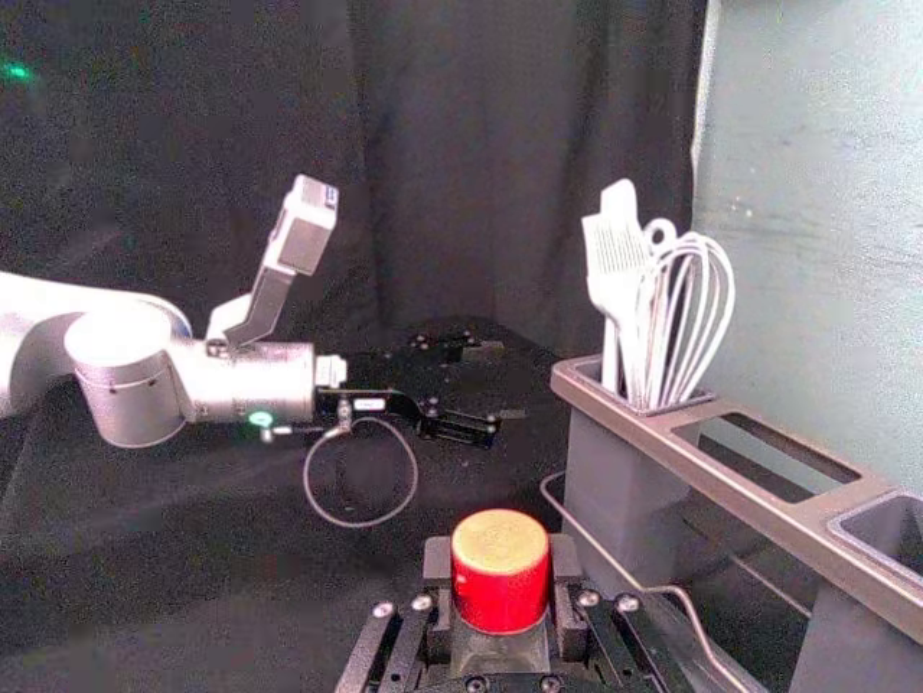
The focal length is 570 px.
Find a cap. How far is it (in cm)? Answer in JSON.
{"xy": [501, 563], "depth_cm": 14.0}
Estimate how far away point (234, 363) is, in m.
0.376
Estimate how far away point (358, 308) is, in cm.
85.2
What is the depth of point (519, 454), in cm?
53.9
